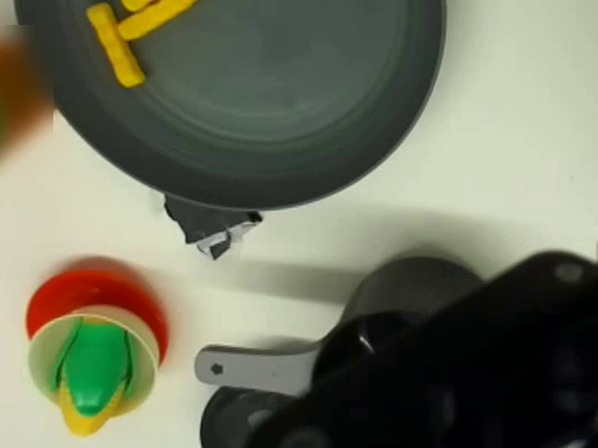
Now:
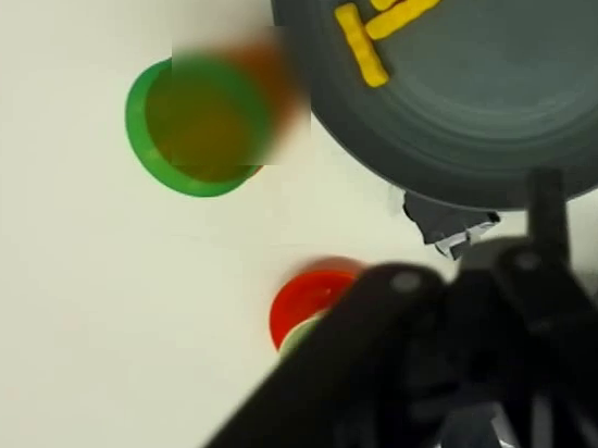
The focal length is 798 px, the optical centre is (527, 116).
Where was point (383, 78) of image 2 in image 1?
[138, 78]
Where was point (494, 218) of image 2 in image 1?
[255, 217]
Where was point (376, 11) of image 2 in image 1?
[129, 12]
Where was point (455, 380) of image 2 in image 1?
on the gripper
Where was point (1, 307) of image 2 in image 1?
out of view
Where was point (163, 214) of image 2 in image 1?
out of view
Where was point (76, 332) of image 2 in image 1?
out of view
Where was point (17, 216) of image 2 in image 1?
out of view
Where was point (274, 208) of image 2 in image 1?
[34, 208]
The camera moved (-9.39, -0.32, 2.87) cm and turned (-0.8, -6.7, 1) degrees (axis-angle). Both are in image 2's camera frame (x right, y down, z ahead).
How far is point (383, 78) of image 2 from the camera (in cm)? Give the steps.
Match in image 1: (138, 78)
Lens distortion: small
Without the rotation = (138, 78) rotated by (0.8, 6.7, -1) degrees = (247, 75)
Parallax in x = 247 - 383 = -136 px
Pixels from centre = 247 - 527 = -280 px
Depth = (focal length * move right - pixels from centre * move ahead) / parallax = (798 * (-9.39) - (-280) * 2.87) / (-136) = (-7493.22 - (-803.6)) / (-136) = -6689.62 / (-136) = 49.2 cm
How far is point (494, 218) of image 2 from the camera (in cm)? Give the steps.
Match in image 1: (255, 217)
Lens distortion: small
Without the rotation = (255, 217) rotated by (0.8, 6.7, -1) degrees = (358, 206)
Parallax in x = 358 - 494 = -136 px
Pixels from centre = 358 - 527 = -169 px
Depth = (focal length * move right - pixels from centre * move ahead) / parallax = (798 * (-9.39) - (-169) * 2.87) / (-136) = (-7493.22 - (-485.03)) / (-136) = -7008.19 / (-136) = 51.5 cm
